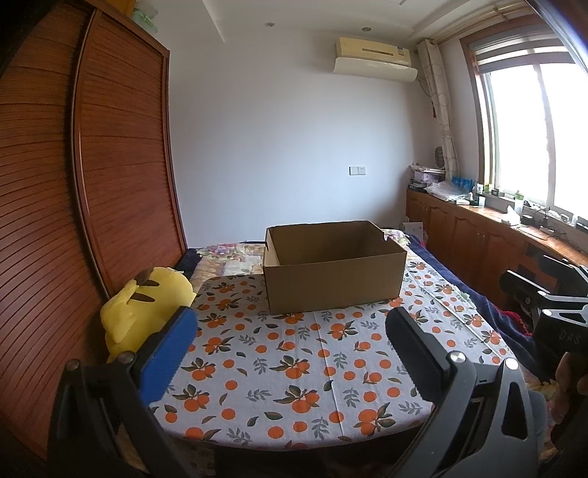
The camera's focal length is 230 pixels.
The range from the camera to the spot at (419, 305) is 44.6 centimeters.
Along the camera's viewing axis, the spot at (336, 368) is 32.7 centimeters out.
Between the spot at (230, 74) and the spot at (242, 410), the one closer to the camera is the spot at (242, 410).
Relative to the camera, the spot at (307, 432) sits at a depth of 22.1 centimeters.
